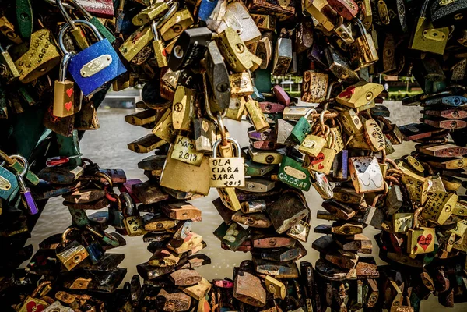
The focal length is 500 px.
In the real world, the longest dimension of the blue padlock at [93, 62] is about 6.6 centimeters.
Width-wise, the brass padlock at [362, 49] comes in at 3.1 centimeters.
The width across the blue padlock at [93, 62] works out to 4.6 centimeters.
